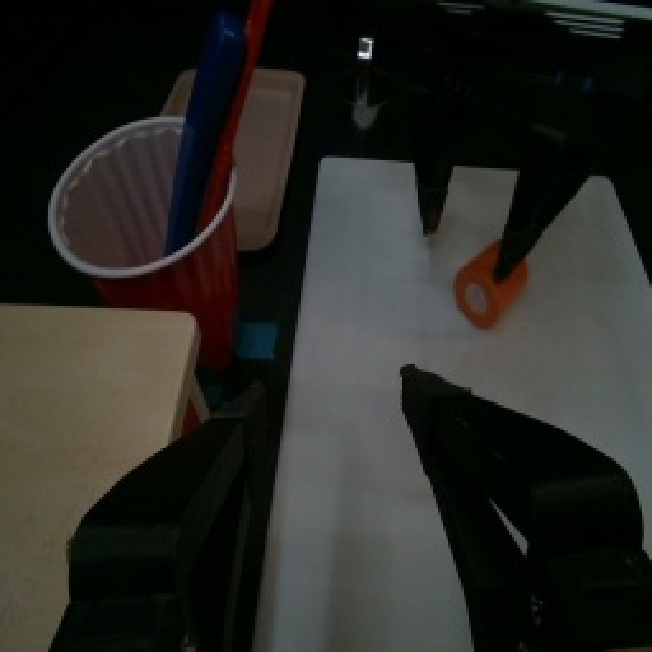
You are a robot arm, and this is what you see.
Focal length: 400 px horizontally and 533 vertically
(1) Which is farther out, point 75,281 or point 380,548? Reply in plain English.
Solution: Between point 75,281 and point 380,548, the more distant from the lens is point 75,281.
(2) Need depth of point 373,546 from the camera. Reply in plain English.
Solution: The distance from the camera to point 373,546 is 0.226 metres.
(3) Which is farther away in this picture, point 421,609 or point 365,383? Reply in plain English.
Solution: In this photo, of point 421,609 and point 365,383, the more distant one is point 365,383.
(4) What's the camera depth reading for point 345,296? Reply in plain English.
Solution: Point 345,296 lies at roughly 0.309 metres from the camera.
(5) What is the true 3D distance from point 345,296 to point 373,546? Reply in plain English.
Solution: Taking depth into account, point 345,296 and point 373,546 are 0.140 metres apart.
